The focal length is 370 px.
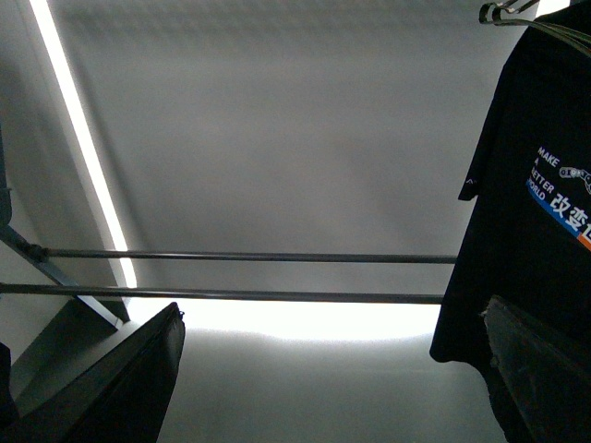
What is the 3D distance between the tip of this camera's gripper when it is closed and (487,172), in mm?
694

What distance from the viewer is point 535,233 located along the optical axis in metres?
0.644

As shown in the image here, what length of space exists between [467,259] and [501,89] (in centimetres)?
32.2

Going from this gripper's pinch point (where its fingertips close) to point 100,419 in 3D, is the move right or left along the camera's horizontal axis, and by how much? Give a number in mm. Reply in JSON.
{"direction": "left", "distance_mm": 43}

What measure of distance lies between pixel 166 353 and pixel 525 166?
718 millimetres

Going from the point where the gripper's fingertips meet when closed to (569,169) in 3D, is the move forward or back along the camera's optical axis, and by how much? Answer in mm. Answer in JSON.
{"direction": "forward", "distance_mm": 464}

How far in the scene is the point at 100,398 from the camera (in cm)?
6.5

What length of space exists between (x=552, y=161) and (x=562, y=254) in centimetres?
15.2

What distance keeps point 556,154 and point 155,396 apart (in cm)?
69.1

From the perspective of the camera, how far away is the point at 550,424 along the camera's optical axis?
0.078 metres

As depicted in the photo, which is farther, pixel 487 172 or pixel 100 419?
pixel 487 172

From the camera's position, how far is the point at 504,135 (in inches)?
25.48

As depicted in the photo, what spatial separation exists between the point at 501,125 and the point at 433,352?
487 millimetres

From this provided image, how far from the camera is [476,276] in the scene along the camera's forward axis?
0.732 m

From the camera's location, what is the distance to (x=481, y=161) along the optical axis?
702mm

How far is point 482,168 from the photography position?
2.326ft

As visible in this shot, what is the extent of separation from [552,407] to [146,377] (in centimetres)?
8.7

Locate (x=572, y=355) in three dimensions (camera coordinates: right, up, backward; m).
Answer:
(0.056, -0.026, -0.074)

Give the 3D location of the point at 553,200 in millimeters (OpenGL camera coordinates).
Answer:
(422, 41, -596)

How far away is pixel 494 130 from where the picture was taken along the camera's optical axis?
67.2 centimetres

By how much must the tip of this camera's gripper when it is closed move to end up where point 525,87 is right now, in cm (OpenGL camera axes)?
(37.7, 25.5, -50.9)

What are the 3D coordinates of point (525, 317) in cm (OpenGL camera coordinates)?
(5.5, -2.2, -8.7)

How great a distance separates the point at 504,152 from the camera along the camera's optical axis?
65.4 cm
